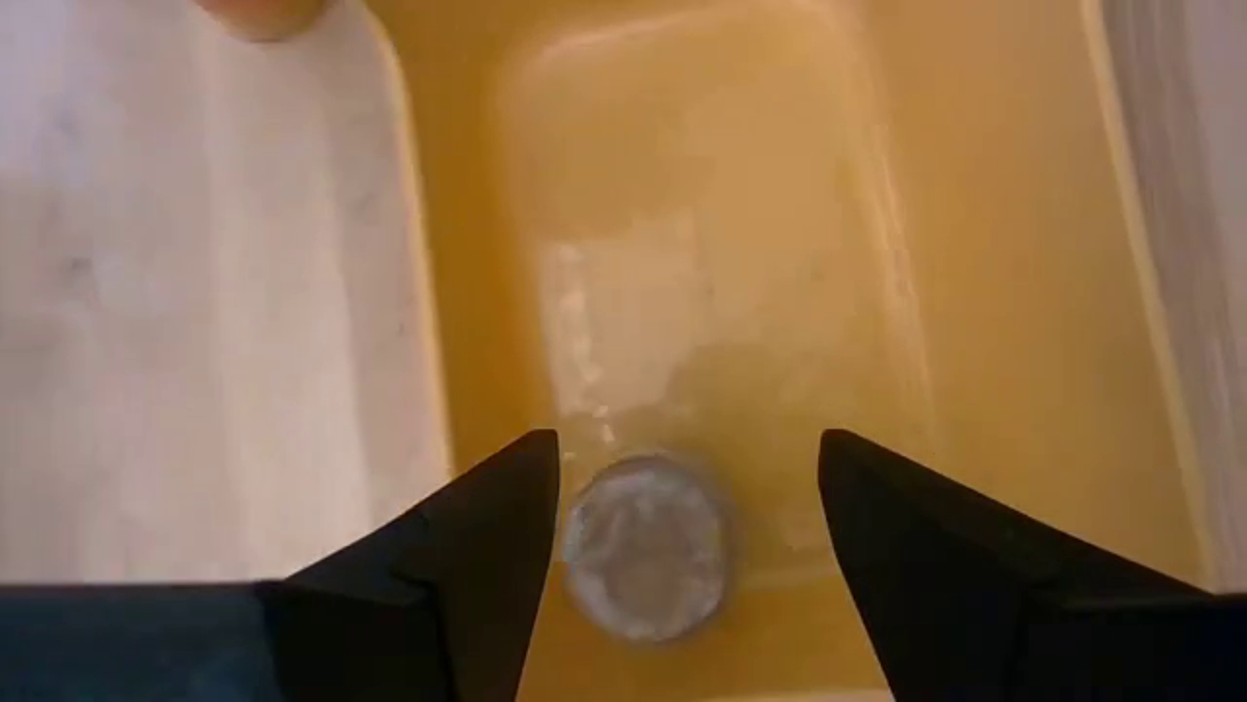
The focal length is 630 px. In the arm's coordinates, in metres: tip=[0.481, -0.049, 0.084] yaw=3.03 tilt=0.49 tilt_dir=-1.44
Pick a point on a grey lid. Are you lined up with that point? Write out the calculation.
Grey lid: at (649, 546)
Going straight down, the gripper lands at: (692, 461)
Gap right in the image ≈ -0.009 m
Gap up in the image ≈ -0.017 m
Image right, in the arm's axes = (cos(yaw), sin(yaw)) = (cos(3.03), sin(3.03)) = (-0.994, 0.111)
Image up, in the arm's axes = (-sin(yaw), cos(yaw)) = (-0.111, -0.994)
Move = gap right * image right + gap up * image up = -0.009 * (-0.994, 0.111) + (-0.017) * (-0.111, -0.994) = (0.011, 0.016) m
New position = tip + move = (0.481, -0.049) + (0.011, 0.016) = (0.492, -0.033) m
Distance to move = sqrt(0.011^2 + 0.016^2) = 0.019 m
Lined up (within 0.02 m)? 0.019 < 0.02, so yes
